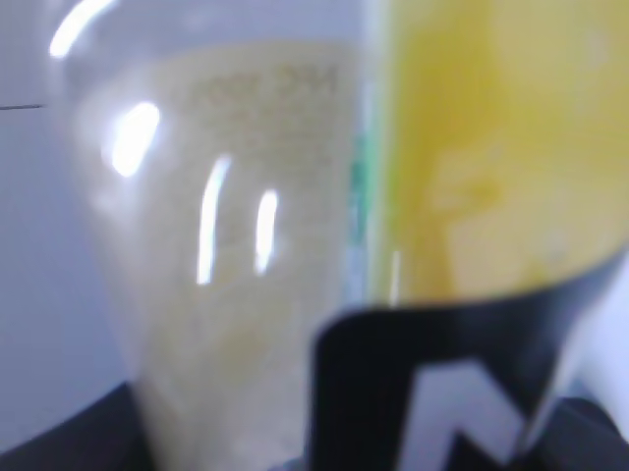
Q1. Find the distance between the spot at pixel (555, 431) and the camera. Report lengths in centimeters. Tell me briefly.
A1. It's roughly 7.1 centimeters from the lens.

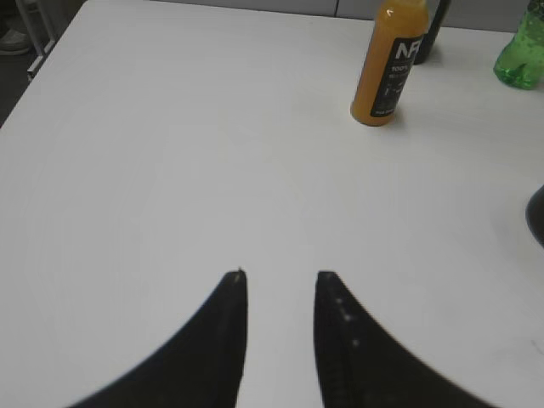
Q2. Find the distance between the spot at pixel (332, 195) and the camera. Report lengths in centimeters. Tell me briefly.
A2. It's roughly 41.5 centimeters from the lens.

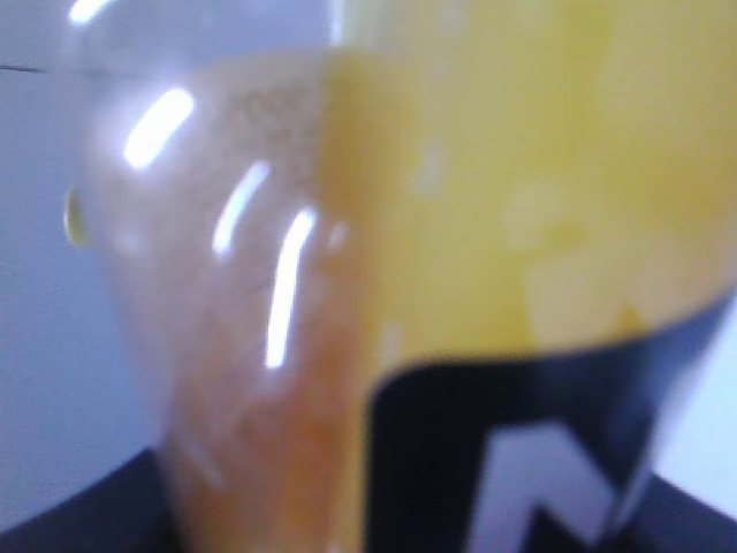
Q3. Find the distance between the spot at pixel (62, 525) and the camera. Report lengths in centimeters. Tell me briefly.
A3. It's roughly 6.6 centimeters from the lens.

